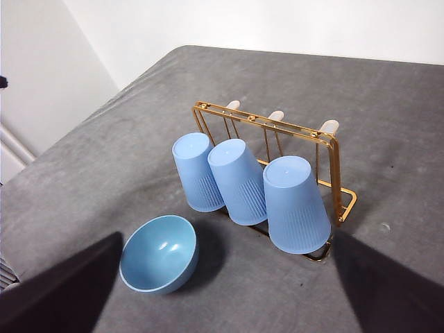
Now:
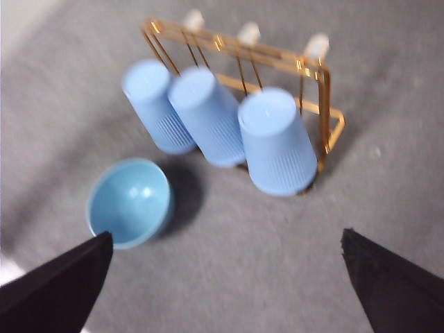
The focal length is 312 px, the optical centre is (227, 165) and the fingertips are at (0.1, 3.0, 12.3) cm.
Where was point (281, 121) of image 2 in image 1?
[298, 178]
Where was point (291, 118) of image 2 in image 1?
[307, 176]
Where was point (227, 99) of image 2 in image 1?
[254, 164]
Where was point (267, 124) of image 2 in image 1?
[286, 180]
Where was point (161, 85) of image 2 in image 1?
[203, 150]
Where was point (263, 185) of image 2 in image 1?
[281, 242]
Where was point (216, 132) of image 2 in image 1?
[244, 191]
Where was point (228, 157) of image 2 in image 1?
[252, 217]
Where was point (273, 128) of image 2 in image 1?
[291, 182]
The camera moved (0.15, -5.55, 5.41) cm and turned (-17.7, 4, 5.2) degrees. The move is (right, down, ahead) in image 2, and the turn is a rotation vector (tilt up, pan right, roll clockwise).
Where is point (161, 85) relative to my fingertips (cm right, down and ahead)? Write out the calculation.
In image 1: (203, 150)
Lens distortion: small
With the camera's turn undone = (203, 150) rotated by (17.7, -4, -5.2) degrees = (173, 52)
Disparity in y = 52 - 85 = -33 px
Pixels from centre = 52 - 165 = -113 px
Depth = (focal length * move down - pixels from centre * move ahead) / disparity = (312 * (-5.55) - (-113) * 5.41) / (-33) = (-1731.6 - (-611.33)) / (-33) = -1120.27 / (-33) = 33.9 cm
Right of the camera = (x - centre x) * depth / focal length = (161 - 227) * 33.9 / 312 = -7.2 cm
Down from the camera = (y - centre y) * depth / focal length = (85 - 165) * 33.9 / 312 = -8.7 cm
From the fingertips = (right, down, depth) - fingertips = (-7.2, -8.7, 33.9) - (0.1, 3.0, 12.3) = (-7.3, -11.7, 21.6) cm
Between the fingers? no
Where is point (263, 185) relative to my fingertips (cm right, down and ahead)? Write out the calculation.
In image 1: (281, 242)
Lens distortion: small
With the camera's turn undone = (281, 242) rotated by (17.7, -4, -5.2) degrees = (260, 140)
Disparity in y = 140 - 185 = -45 px
Pixels from centre = 140 - 165 = -25 px
Depth = (focal length * move down - pixels from centre * move ahead) / disparity = (312 * (-5.55) - (-25) * 5.41) / (-45) = (-1731.6 - (-135.25)) / (-45) = -1596.35 / (-45) = 35.5 cm
Right of the camera = (x - centre x) * depth / focal length = (263 - 227) * 35.5 / 312 = 4.1 cm
Down from the camera = (y - centre y) * depth / focal length = (185 - 165) * 35.5 / 312 = 2.3 cm
From the fingertips = (right, down, depth) - fingertips = (4.1, 2.3, 35.5) - (0.1, 3.0, 12.3) = (4.0, -0.7, 23.2) cm
Between the fingers? no
